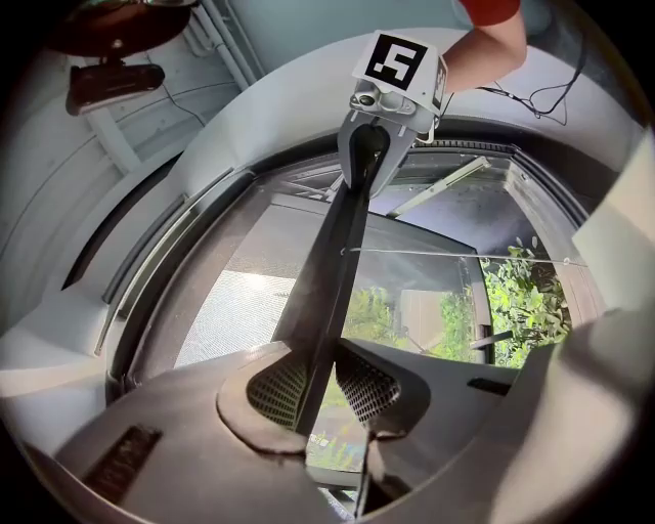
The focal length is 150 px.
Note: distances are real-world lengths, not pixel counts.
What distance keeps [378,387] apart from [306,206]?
513 mm

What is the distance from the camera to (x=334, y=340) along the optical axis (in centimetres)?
10.9

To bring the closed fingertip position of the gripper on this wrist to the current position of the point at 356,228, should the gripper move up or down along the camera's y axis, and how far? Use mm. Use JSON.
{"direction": "up", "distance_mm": 89}

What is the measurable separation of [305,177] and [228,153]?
13.32 inches

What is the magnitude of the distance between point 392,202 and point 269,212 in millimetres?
402

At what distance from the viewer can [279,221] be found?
479mm

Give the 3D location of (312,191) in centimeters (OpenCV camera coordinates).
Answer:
(-4.0, -23.0, 47.6)

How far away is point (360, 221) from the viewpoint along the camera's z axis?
0.17 meters

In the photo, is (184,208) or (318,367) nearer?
(318,367)

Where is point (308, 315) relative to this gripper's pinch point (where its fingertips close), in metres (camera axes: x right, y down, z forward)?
(-0.021, -0.012, 0.005)

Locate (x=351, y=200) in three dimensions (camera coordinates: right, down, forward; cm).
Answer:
(3.3, -7.8, 18.3)

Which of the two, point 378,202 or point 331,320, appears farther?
point 378,202

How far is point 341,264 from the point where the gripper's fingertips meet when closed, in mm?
58

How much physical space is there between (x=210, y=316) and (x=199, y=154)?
66.8 centimetres

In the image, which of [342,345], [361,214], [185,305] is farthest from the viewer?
[185,305]

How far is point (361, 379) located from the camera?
0.241ft

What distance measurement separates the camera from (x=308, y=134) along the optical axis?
36.5cm

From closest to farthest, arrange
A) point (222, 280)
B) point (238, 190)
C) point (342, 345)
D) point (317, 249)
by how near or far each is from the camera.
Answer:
1. point (342, 345)
2. point (317, 249)
3. point (222, 280)
4. point (238, 190)

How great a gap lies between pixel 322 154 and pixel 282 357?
446mm

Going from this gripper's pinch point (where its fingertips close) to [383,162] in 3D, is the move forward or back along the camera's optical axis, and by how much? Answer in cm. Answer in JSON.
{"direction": "forward", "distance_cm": 5.2}

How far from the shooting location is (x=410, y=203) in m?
0.41

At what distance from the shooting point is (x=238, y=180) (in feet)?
1.43

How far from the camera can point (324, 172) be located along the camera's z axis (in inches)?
15.98

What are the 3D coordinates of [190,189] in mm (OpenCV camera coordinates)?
(-759, -411, 662)

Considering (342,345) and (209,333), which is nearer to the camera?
(342,345)

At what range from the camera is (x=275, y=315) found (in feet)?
1.05

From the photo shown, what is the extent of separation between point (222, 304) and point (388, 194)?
1.770 feet
